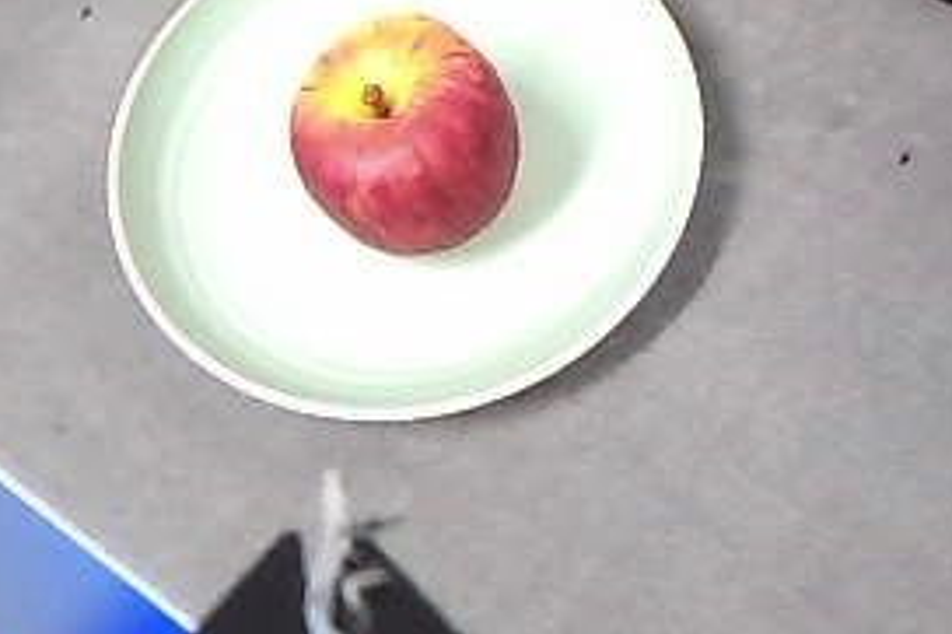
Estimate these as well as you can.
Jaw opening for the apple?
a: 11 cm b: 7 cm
b
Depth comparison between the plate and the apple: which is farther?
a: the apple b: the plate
b
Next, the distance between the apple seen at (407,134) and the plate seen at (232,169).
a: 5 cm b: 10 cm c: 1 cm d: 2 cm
b
